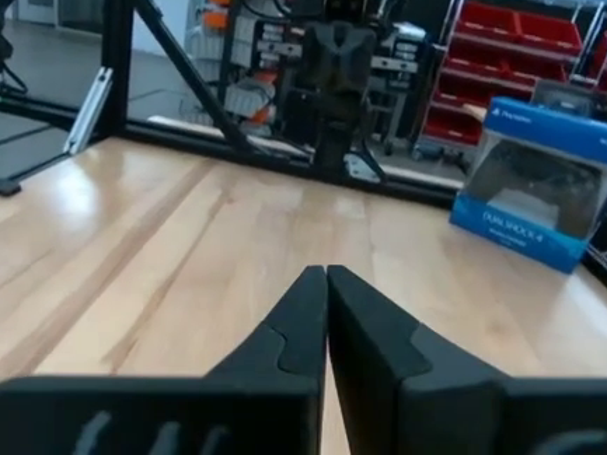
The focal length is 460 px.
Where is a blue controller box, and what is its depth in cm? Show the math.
Position in the image: (553, 158)
Edge pixels: (518, 250), (568, 114)
Size in the image = sqrt((568 - 518)**2 + (250 - 114)**2) = 145 px
Physical size ~ 17.9 cm
Depth = focal length * physical size / size in the image = 460 * 17.9 / 145 = 56.8 cm
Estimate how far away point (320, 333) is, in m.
0.07
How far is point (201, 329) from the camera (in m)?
0.34
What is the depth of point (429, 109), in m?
3.92
